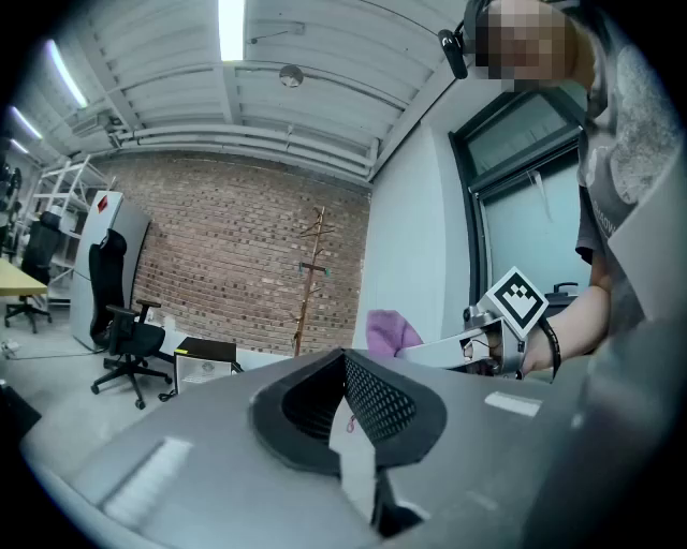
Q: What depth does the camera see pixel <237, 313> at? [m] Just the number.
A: 1.424
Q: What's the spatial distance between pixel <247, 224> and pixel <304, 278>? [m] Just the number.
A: 0.838
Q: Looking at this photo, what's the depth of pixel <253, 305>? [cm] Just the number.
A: 148.4
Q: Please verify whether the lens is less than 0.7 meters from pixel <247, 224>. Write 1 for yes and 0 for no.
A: 0
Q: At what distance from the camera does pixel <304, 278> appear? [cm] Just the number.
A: 166.4
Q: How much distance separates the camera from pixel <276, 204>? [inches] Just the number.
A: 64.9
